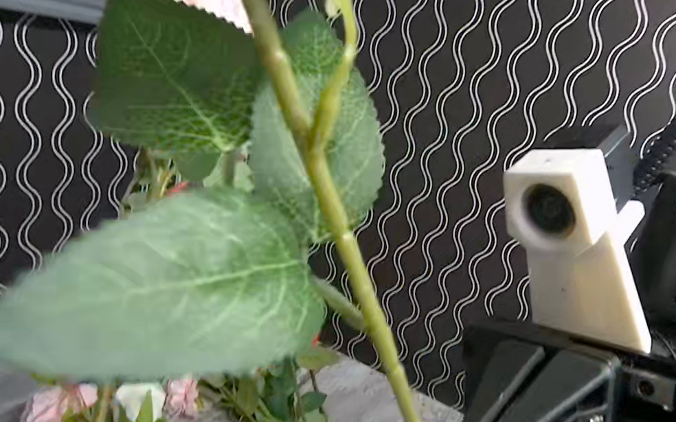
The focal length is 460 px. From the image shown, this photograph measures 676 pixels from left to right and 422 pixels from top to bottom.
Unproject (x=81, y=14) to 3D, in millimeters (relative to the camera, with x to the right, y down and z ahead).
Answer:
(-303, -223, 684)

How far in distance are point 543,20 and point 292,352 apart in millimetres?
644

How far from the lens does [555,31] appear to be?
59.0 centimetres

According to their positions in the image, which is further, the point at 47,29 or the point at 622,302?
the point at 47,29

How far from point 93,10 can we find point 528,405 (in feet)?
2.366

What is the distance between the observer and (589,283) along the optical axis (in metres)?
0.158

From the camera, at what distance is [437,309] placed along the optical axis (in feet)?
2.438

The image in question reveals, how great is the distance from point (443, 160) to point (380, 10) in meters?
0.225

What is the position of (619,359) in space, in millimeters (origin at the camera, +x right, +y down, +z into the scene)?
(109, 54, 156)

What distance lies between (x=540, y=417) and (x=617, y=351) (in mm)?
50

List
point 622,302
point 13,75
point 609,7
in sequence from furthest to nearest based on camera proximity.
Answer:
point 13,75, point 609,7, point 622,302

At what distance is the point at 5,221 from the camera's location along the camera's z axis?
703 mm

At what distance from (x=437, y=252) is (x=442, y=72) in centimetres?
25.7

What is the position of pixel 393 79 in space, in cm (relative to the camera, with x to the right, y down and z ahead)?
(9.1, -18.6, 72.5)

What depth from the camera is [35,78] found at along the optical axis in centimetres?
69.3

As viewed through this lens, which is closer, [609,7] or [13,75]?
[609,7]

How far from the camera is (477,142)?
668 millimetres

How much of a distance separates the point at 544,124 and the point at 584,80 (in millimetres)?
74

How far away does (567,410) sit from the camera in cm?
14.0

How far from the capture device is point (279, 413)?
615mm

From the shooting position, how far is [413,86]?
709 mm

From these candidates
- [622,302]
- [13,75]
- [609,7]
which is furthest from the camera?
[13,75]

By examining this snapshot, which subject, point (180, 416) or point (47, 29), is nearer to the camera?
point (180, 416)
